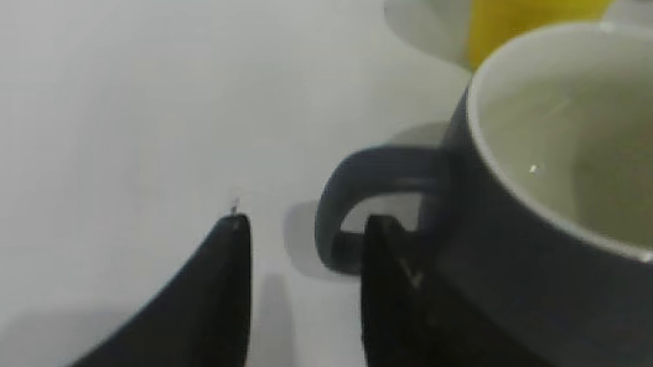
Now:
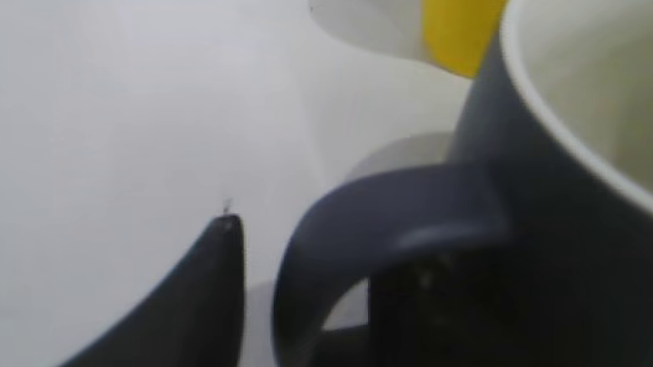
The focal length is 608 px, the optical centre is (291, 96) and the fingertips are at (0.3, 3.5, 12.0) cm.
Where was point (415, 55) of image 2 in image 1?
[458, 60]
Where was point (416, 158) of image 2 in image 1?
[424, 139]
